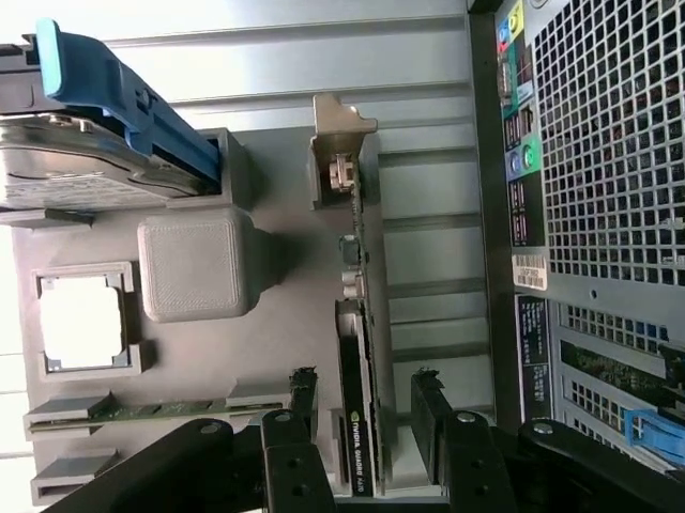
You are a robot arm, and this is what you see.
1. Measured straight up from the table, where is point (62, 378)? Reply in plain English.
Relative to the table, the height of point (62, 378) is 0.021m.
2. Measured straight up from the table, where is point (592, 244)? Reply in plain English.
Point (592, 244) is 0.087m above the table.
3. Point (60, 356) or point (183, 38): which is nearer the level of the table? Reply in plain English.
The one that's lower is point (183, 38).
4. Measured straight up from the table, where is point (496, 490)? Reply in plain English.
Measured up from the table, point (496, 490) is at 0.182m.
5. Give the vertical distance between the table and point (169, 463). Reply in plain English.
Point (169, 463) is 0.172m above the table.
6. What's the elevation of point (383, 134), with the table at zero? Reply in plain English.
Relative to the table, the height of point (383, 134) is 0.000m.
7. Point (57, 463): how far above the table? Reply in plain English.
Point (57, 463) is 0.018m above the table.
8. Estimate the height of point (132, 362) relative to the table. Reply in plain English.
Point (132, 362) is 0.020m above the table.
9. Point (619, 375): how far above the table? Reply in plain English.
Point (619, 375) is 0.073m above the table.
